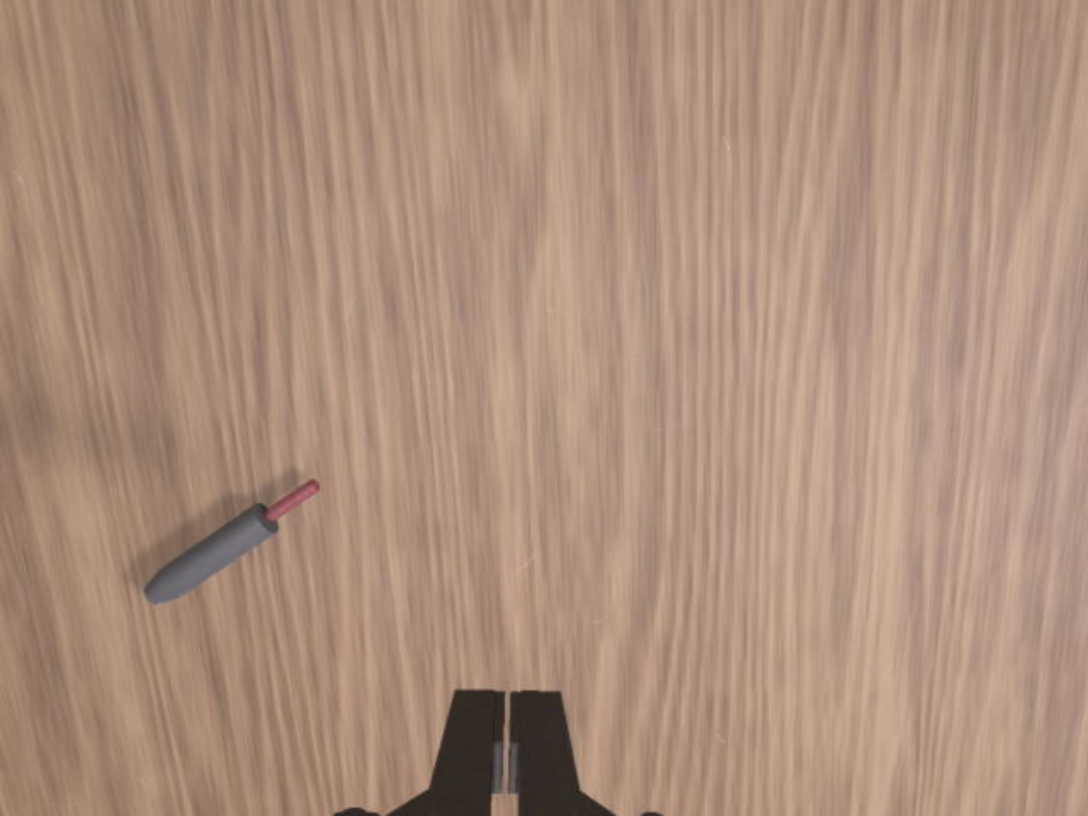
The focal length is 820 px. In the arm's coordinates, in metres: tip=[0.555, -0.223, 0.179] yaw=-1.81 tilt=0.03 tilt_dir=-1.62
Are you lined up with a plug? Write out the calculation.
Plug: pixel (223, 548)
Where the gripper would land: (504, 532)
Offset right in the picture ≈ -0.079 m
Offset up in the picture ≈ -0.002 m
Picture right, in the arm's axes = (cos(yaw), sin(yaw)) = (cos(-1.81), sin(-1.81)) = (-0.237, -0.972)
Picture up, in the arm's axes = (-sin(yaw), cos(yaw)) = (0.972, -0.237)
Move = offset right × picture right + offset up × picture up = -0.079 × (-0.237, -0.972) + (-0.002) × (0.972, -0.237) = (0.017, 0.077) m
New position = tip + move = (0.555, -0.223) + (0.017, 0.077) = (0.572, -0.146) m
Distance to move = √(0.017² + 0.077²) = 0.079 m
Lined up (within 0.02 m)? 0.079 ≥ 0.02, so no
